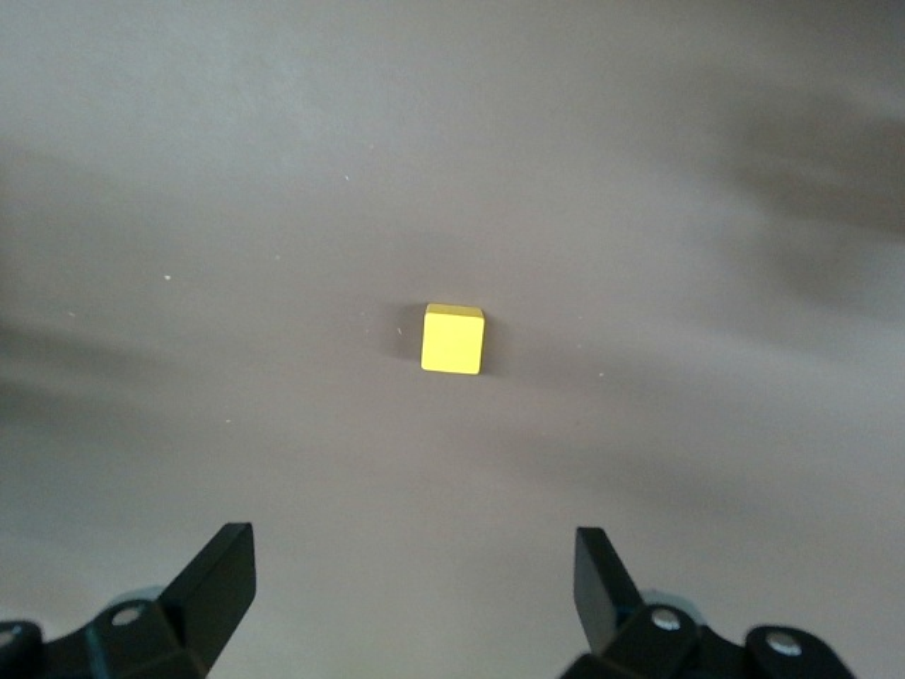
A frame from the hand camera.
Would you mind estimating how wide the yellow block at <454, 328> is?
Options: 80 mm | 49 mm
49 mm
